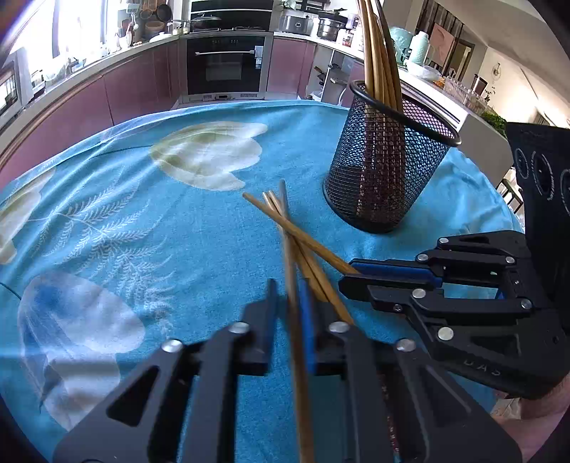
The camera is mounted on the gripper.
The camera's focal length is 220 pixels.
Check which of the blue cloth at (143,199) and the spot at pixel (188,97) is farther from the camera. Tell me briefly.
the spot at pixel (188,97)
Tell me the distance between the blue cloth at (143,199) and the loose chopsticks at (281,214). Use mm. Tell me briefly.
Straight line: 118 millimetres.
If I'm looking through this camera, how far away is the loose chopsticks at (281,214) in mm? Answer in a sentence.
The loose chopsticks at (281,214) sit about 161 millimetres away.
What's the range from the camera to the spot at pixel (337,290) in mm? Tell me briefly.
Roughly 136 millimetres from the viewpoint.
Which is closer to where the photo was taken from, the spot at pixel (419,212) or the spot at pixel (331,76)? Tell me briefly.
The spot at pixel (419,212), it seems.
